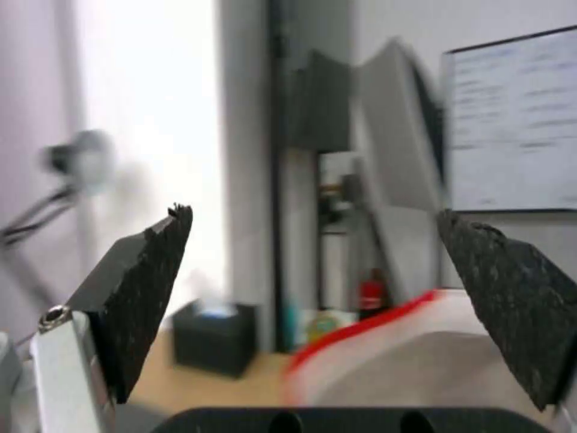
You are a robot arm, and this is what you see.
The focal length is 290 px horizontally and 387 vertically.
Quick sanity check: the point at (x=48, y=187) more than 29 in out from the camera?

Yes

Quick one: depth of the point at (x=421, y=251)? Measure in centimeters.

It's roughly 271.7 cm from the lens.

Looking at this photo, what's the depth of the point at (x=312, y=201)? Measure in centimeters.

Approximately 146.2 cm.

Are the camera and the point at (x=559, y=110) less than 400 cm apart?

Yes

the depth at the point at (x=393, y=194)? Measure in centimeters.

Estimated at 181.1 cm.

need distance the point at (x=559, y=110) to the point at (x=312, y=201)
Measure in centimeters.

Around 201.9 cm.

